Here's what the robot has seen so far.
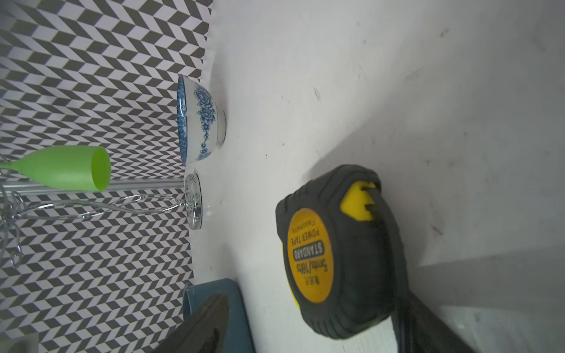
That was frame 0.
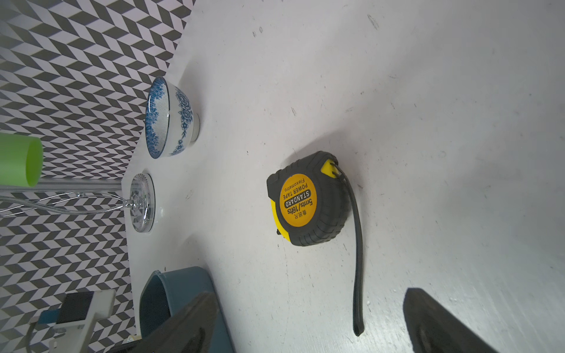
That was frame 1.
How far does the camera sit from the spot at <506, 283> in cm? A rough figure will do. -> 11 centimeters.
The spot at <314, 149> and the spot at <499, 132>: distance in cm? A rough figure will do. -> 13 centimeters.
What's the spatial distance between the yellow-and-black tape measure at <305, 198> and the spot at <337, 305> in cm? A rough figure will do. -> 10 centimeters.
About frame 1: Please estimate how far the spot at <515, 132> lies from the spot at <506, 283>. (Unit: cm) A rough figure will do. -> 8 centimeters.
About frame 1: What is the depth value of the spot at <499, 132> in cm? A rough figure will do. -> 11 centimeters.
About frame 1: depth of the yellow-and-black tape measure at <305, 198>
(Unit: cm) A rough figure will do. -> 16 centimeters.
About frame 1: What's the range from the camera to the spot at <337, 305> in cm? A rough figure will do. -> 18 centimeters.
